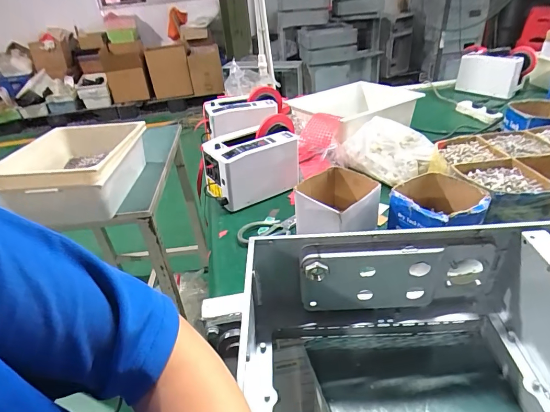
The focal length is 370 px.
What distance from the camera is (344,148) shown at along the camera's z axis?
106.3 centimetres

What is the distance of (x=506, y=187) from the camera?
0.723m

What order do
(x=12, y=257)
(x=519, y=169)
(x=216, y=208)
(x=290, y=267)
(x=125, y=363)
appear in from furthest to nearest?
(x=216, y=208) → (x=519, y=169) → (x=290, y=267) → (x=125, y=363) → (x=12, y=257)

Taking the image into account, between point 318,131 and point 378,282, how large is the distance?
2.044 ft

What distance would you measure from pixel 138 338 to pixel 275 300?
12.99 inches

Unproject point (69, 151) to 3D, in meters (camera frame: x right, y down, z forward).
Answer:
(-0.643, -0.169, 1.151)

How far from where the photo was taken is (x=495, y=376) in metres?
0.528

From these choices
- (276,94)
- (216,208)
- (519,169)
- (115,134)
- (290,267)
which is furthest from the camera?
(276,94)

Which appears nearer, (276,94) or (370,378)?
(370,378)

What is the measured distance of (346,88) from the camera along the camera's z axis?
1336 millimetres

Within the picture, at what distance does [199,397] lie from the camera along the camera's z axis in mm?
240

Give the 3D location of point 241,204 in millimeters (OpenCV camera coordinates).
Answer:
(-82, -3, 893)

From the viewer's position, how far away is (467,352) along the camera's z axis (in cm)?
56.3

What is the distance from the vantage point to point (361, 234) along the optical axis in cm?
48.1

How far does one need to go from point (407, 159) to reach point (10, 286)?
0.864 metres

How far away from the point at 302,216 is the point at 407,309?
256mm

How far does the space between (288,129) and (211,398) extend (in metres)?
0.783

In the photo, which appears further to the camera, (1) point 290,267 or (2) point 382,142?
(2) point 382,142

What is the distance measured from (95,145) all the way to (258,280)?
83.0 centimetres

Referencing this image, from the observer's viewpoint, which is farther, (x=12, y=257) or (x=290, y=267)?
(x=290, y=267)

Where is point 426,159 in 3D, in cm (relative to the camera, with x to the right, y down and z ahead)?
(37.0, -11.3, 89.7)

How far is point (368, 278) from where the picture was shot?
0.493m

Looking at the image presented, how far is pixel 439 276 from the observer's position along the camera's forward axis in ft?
1.661
